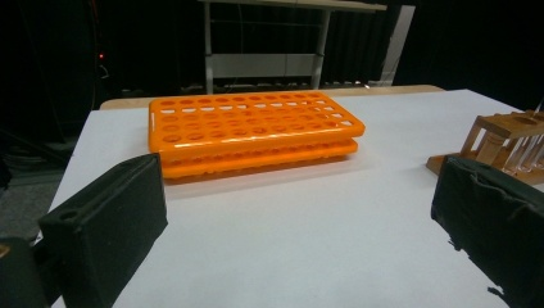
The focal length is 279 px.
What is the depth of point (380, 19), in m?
2.355
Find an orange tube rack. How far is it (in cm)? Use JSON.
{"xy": [253, 131], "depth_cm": 30.6}
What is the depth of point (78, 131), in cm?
132.1
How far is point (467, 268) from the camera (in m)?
0.229
